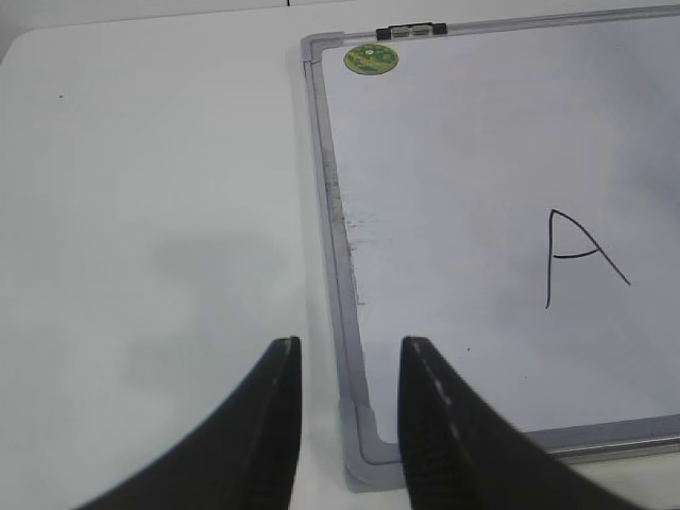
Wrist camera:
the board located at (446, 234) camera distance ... 15.5 in
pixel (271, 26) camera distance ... 23.1 in
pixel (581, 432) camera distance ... 11.8 in
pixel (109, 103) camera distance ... 20.0 in
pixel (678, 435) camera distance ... 11.7 in
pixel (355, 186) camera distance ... 16.8 in
